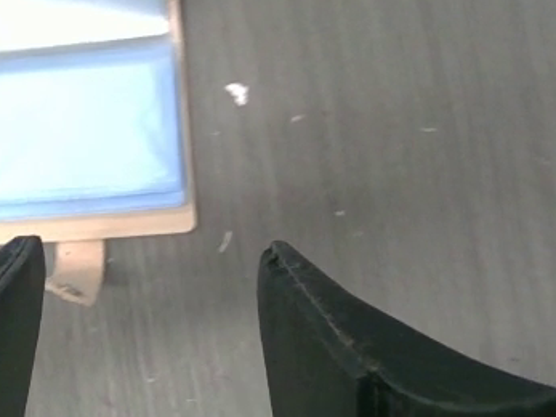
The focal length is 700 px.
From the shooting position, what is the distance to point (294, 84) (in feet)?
0.99

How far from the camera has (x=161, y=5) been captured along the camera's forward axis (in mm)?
283

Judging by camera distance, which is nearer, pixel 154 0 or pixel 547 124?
pixel 154 0

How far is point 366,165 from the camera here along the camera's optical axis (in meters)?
0.31

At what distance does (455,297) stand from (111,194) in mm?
153

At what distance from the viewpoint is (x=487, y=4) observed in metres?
0.30

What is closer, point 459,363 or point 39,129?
point 459,363

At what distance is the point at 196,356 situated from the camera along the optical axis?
308mm

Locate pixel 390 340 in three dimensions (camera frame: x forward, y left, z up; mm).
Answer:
(94, -14, -17)

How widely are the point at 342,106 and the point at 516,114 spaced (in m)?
0.07

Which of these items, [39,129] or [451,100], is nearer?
[39,129]

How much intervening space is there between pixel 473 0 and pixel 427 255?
0.11 metres

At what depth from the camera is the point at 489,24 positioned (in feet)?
1.00

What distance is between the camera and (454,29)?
303mm

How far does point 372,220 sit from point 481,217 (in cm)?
4.5

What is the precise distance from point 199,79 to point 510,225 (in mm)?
145

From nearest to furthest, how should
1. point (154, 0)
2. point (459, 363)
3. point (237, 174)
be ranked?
point (459, 363) < point (154, 0) < point (237, 174)

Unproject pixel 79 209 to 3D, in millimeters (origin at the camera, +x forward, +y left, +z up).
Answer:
(288, 85, 0)

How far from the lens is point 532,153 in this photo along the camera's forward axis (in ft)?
1.02

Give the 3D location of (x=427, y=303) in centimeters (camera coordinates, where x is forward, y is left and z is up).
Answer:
(31.2, -6.2, -4.0)

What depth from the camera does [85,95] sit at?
0.932 ft

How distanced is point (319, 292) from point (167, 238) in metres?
0.20

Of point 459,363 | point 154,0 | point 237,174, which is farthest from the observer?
point 237,174
